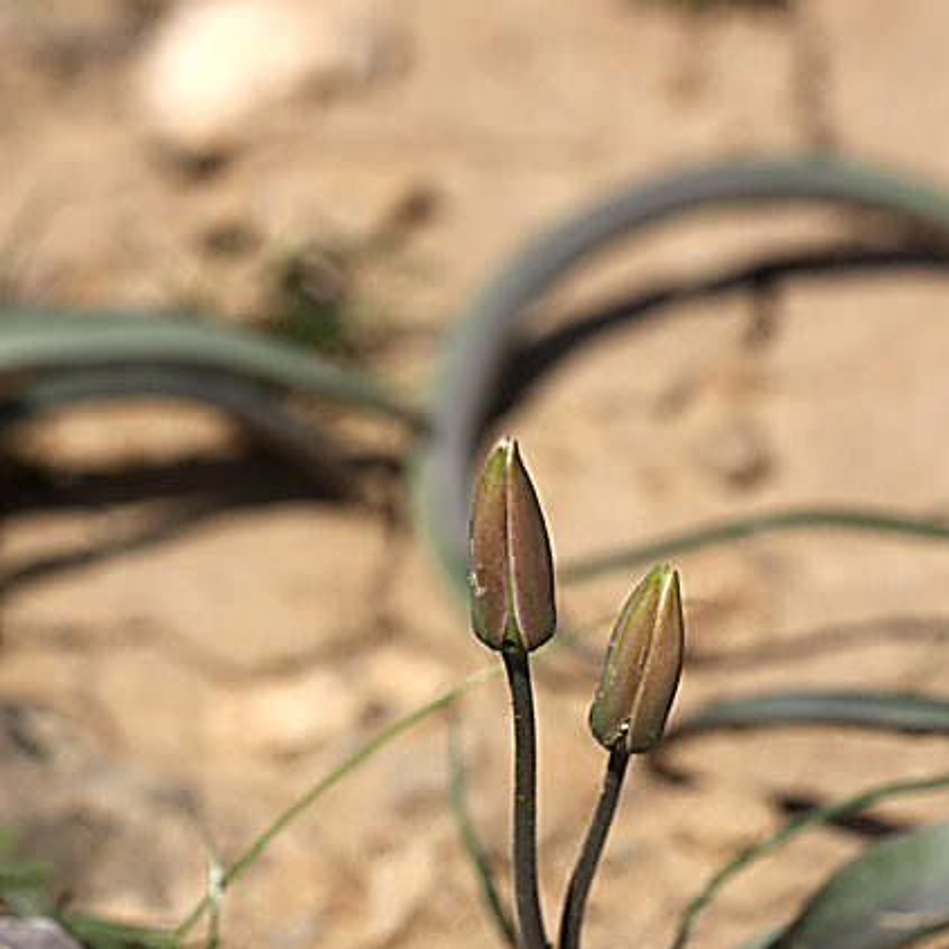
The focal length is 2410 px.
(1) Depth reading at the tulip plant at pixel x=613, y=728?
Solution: About 31.0 cm.
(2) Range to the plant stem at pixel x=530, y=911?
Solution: Roughly 33.5 cm from the viewpoint.
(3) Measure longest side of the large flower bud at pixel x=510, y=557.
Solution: Probably 2.6 cm.
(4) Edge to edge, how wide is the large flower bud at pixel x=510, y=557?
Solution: My estimate is 1.0 cm.
